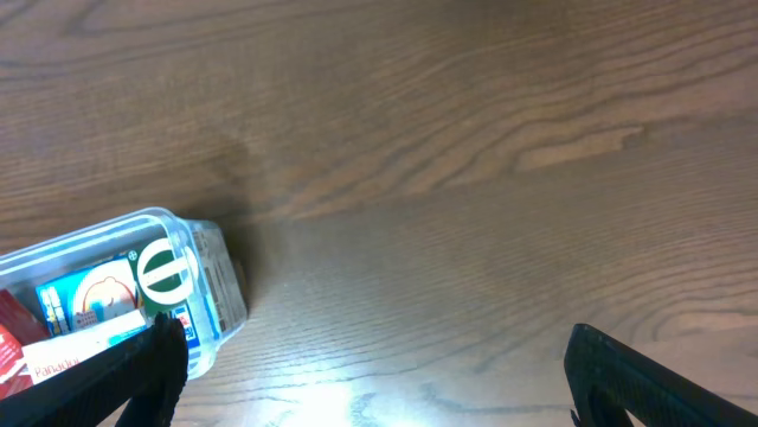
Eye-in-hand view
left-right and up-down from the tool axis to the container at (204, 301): 13.5 cm left; 11.7 cm down.
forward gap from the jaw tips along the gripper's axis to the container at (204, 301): 17.1 cm.
